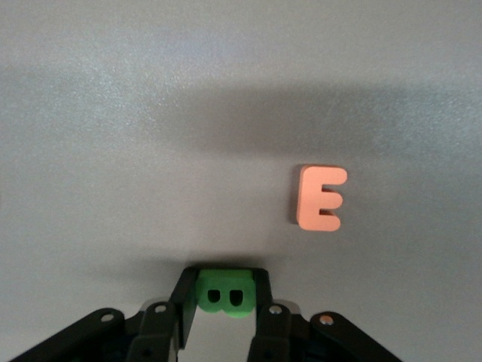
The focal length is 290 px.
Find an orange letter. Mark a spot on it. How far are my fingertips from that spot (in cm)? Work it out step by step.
Where the fingertips would meet: pixel (225, 294), depth ≈ 16.4 cm
Orange letter: pixel (315, 199), depth ≈ 14.1 cm
Forward = object depth − fingertip depth = 14.1 − 16.4 = -2.3 cm
Right of the fingertips ≈ 4.5 cm
Down from the fingertips ≈ -5.5 cm
Distance = √(forward² + right² + down²) = √((-2.3)² + 4.5² + (-5.5)²) = 7.5 cm
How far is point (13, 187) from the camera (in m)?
0.148
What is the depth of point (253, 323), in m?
0.167
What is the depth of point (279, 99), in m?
0.137
